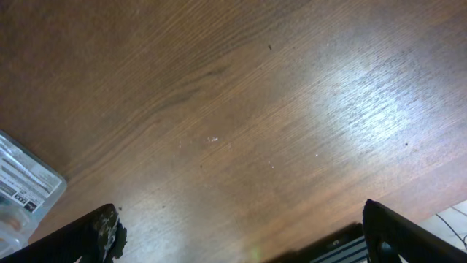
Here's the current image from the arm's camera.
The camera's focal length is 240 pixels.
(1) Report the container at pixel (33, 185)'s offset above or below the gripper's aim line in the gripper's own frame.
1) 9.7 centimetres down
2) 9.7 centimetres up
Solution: 1
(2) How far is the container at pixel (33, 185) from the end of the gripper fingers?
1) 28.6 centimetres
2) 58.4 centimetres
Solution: 1
